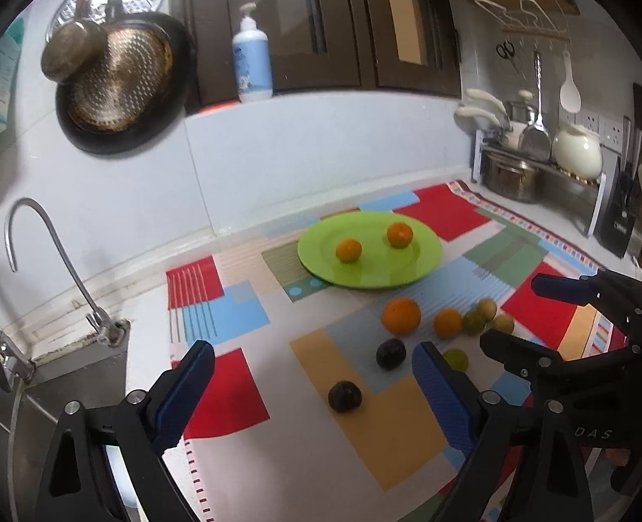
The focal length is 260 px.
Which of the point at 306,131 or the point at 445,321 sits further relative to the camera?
the point at 306,131

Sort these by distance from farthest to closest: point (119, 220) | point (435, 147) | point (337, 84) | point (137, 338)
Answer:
point (435, 147)
point (337, 84)
point (119, 220)
point (137, 338)

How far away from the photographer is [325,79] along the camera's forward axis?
0.435 meters

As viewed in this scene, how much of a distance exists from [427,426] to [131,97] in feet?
1.600

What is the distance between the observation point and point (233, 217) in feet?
1.376

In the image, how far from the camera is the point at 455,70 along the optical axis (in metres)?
0.550

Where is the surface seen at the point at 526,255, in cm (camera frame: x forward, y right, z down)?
(35.3, 36.1, -1.4)

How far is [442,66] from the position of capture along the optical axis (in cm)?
52.7

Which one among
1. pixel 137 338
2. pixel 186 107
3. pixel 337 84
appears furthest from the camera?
pixel 337 84

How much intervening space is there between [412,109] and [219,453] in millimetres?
657

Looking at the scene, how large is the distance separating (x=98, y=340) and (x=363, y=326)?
0.367 meters

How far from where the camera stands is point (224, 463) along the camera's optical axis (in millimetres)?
155

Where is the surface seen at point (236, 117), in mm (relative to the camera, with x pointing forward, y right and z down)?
(342, -129, -223)

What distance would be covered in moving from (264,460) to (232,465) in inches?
1.08

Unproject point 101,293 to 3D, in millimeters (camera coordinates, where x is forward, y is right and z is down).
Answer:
(332, -382, 53)

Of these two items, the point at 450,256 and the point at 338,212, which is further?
the point at 338,212

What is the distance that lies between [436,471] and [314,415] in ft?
0.385

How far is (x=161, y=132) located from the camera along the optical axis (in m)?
0.295

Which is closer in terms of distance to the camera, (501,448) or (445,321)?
(501,448)

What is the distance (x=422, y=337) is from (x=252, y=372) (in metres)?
0.182

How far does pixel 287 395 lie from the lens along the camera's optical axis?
0.215m

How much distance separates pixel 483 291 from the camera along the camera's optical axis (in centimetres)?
30.0

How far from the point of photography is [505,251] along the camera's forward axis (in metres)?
0.368
